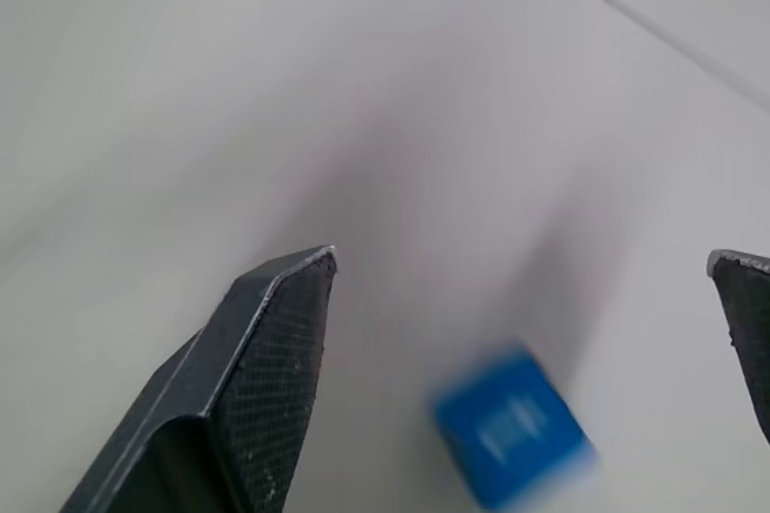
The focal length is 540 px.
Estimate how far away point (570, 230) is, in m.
0.168
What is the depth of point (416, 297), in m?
0.145
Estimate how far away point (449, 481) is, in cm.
12.2
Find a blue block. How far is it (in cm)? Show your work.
Position in the image: (506, 423)
Endpoints: (457, 464), (557, 393)
Size in the image = √((557 − 457)² + (464 − 393)²) = 123 px
True size ≈ 3.0 cm
Depth = focal length × true size ÷ size in the image = 540 × 3.0 ÷ 123 = 13.2 cm
